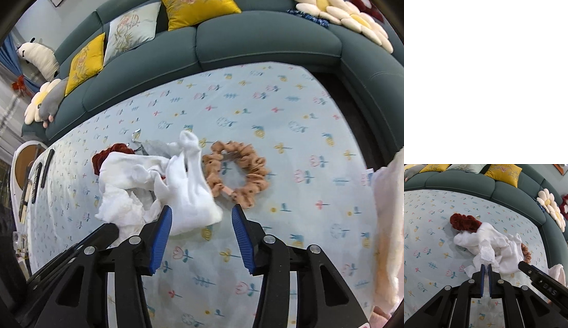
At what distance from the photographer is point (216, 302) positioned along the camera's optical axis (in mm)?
118

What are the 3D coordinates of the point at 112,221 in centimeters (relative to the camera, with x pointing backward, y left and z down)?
(-13.7, 9.2, 5.7)

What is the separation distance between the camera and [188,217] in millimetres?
136

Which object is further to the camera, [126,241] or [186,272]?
[186,272]

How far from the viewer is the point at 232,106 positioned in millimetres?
222

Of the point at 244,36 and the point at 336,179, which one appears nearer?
the point at 336,179

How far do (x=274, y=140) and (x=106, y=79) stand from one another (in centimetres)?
87.0

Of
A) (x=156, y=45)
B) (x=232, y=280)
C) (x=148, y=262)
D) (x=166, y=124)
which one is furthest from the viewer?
(x=156, y=45)

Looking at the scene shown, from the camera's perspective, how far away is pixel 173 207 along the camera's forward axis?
14.3 centimetres

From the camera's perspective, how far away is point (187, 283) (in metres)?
0.136

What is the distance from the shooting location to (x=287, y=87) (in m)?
0.211

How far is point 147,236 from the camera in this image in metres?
0.082

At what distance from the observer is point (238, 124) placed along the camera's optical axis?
0.671 feet

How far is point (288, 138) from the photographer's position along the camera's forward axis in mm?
175

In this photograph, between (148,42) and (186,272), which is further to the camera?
(148,42)

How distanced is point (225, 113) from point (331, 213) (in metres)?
0.190

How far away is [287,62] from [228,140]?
2.008ft

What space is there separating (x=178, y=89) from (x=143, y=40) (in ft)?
2.347

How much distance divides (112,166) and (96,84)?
840 millimetres

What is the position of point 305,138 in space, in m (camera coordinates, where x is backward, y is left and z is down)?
(-0.167, -0.128, -0.032)

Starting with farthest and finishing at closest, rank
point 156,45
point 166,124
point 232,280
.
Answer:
point 156,45 → point 166,124 → point 232,280

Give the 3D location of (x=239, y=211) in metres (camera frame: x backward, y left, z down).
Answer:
(-0.107, -0.027, 0.034)

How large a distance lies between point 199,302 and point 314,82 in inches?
14.24
